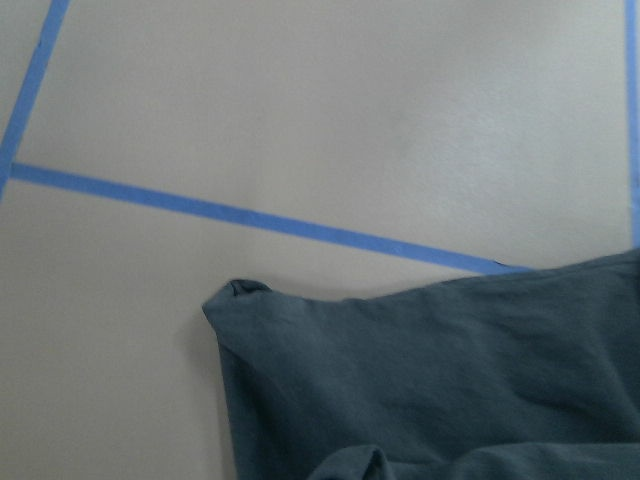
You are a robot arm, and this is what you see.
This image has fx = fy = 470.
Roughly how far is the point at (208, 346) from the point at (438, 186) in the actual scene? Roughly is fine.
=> 16 centimeters
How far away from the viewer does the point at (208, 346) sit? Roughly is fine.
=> 25 centimeters
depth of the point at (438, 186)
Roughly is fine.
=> 28 centimeters
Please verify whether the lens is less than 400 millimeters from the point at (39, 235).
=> yes
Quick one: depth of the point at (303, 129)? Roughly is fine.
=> 28 centimeters
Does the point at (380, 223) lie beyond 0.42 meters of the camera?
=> no
